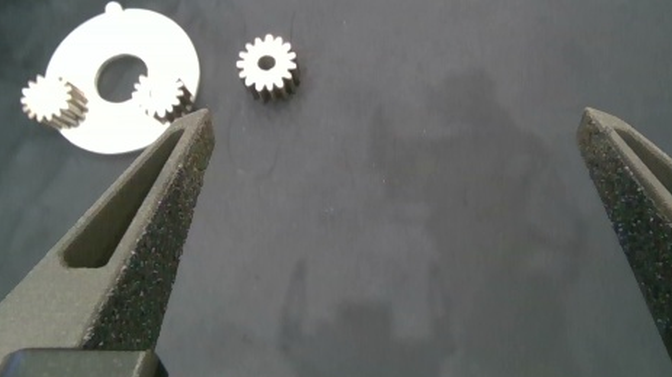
1. Width across the smaller gear @ 163,96, please. [cm] Answer in a sentence.
A gripper closing on the smaller gear @ 163,96 needs an opening of about 4.7 cm.
